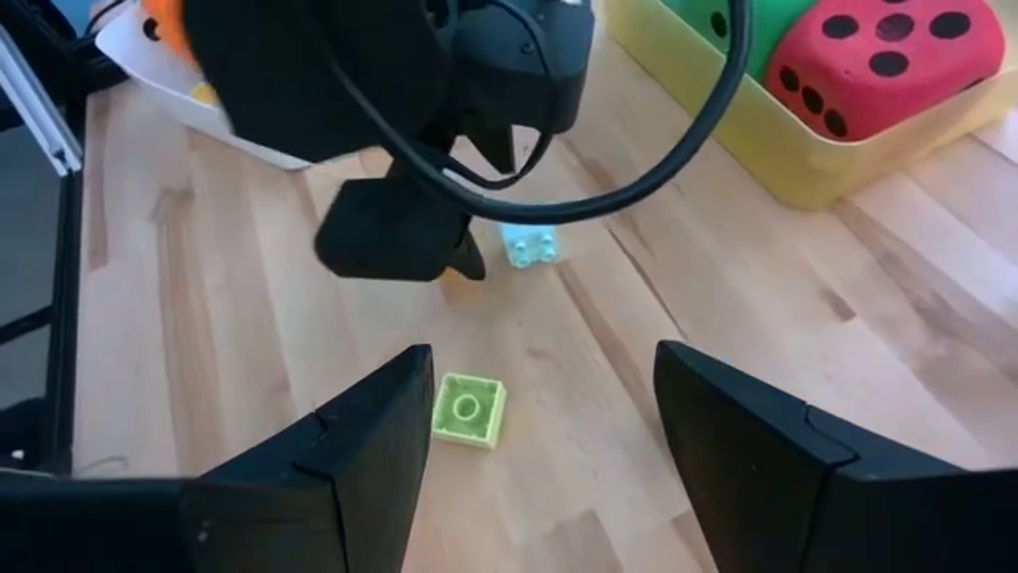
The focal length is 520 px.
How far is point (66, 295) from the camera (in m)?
0.38
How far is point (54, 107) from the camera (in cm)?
47.5
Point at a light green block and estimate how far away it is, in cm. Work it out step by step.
Position in the image: (470, 405)
Endpoints: (462, 443), (475, 376)
Size in the image = sqrt((475 - 462)^2 + (443 - 376)^2) = 68 px
Actual size: about 3.5 cm
Distance = focal length * actual size / size in the image = 520 * 3.5 / 68 = 26.8 cm
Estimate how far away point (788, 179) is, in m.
0.30
